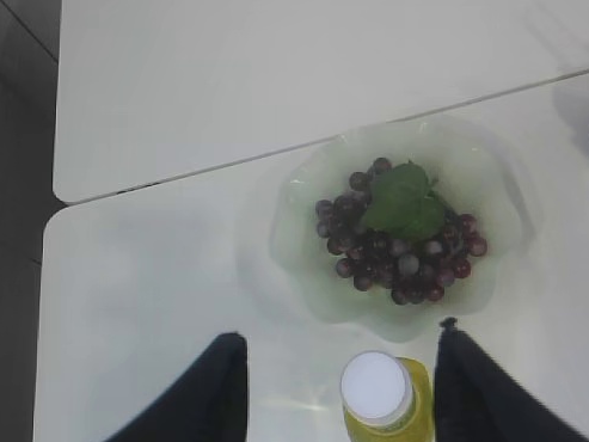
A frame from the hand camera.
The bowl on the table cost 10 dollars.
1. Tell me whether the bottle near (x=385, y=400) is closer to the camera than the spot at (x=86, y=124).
Yes
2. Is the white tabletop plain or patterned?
Plain
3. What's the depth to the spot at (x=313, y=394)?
Approximately 54.2 centimetres
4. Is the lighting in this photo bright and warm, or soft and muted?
Soft and muted
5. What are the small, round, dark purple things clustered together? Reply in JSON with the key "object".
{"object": "grapes"}
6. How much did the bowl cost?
The bowl cost 10 dollars.
